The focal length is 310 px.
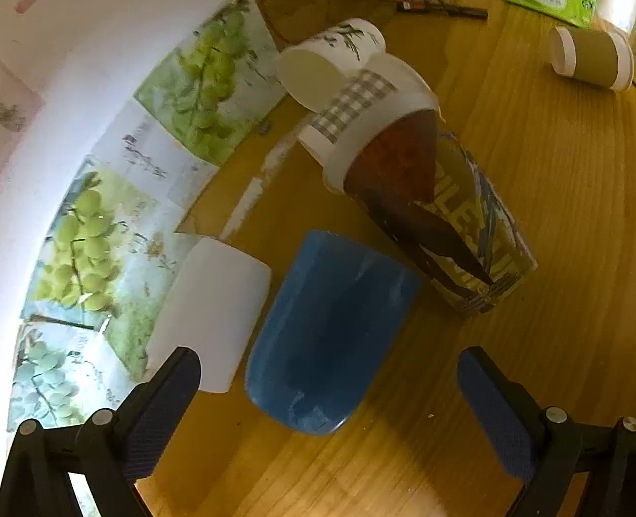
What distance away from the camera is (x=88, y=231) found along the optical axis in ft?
0.72

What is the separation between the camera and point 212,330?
0.585 ft

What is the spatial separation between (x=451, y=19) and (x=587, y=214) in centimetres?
27.3

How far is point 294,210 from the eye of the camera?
0.783 ft

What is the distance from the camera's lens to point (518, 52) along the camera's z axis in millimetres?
226

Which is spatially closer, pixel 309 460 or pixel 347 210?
pixel 309 460

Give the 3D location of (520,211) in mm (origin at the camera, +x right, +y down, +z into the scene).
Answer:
(145, -34, 187)

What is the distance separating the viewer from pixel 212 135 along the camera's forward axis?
0.947 ft

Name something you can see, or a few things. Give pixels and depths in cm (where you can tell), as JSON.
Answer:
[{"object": "grey-checked white paper cup", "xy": [348, 110]}, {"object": "solid blue plastic cup", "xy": [325, 333], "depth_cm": 15.4}, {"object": "wood-grained tabletop", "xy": [578, 328], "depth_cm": 15.2}]

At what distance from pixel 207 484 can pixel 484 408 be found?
225 mm

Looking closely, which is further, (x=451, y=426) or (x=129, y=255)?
(x=129, y=255)

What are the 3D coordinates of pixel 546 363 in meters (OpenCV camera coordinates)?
(0.148, 0.068, 0.153)

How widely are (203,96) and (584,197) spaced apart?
0.35m

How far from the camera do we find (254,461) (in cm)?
18.8

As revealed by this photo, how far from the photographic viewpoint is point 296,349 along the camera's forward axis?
15.4cm

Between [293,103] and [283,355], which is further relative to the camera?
[293,103]

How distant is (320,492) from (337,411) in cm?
8.1

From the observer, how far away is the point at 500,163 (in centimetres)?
20.1
